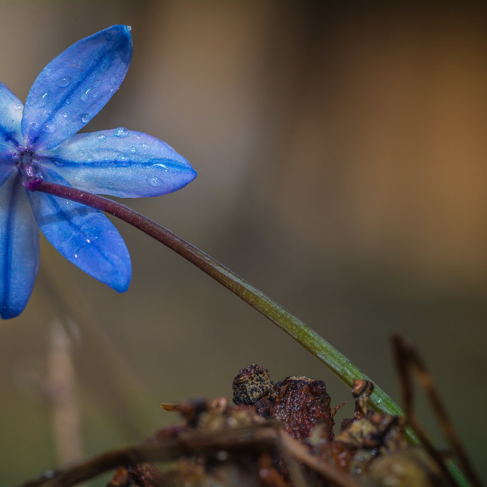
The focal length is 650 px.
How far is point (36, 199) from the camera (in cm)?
5.1
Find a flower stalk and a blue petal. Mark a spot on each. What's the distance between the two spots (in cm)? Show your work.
Flower stalk: at (228, 282), depth: about 4.4 cm
Blue petal: at (119, 164), depth: about 4.9 cm
Gap in the image plane: about 1.2 cm
Depth gap = 4.9 - 4.4 = 0.5 cm
Total distance = sqrt(gap in the image plane^2 + depth gap^2) = sqrt(1.2^2 + 0.5^2) = 1.3 cm
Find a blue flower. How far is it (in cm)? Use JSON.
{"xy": [50, 159], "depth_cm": 5.1}
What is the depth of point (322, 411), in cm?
4.5
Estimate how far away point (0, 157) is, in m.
0.050
